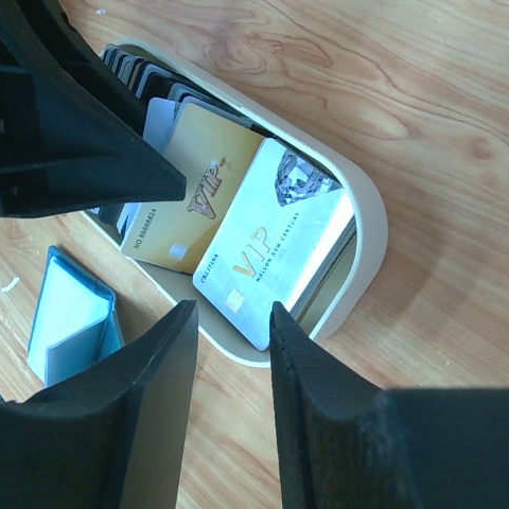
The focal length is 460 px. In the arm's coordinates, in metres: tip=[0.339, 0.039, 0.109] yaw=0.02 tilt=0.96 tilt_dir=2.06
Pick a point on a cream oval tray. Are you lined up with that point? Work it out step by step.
Cream oval tray: at (337, 296)
Going straight down, the gripper lands at: (308, 291)
Offset right in the picture ≈ 0.019 m
Offset up in the picture ≈ 0.001 m
Picture right, in the arm's axes = (cos(yaw), sin(yaw)) = (cos(0.02), sin(0.02)) = (1.000, 0.020)
Picture up, in the arm's axes = (-sin(yaw), cos(yaw)) = (-0.020, 1.000)
Move = offset right · picture right + offset up · picture up = 0.019 · (1.000, 0.020) + 0.001 · (-0.020, 1.000) = (0.019, 0.001) m
New position = tip + move = (0.339, 0.039) + (0.019, 0.001) = (0.358, 0.040) m
Distance to move = √(0.019² + 0.001²) = 0.019 m
Lined up (within 0.02 m)? 0.019 < 0.02, so yes
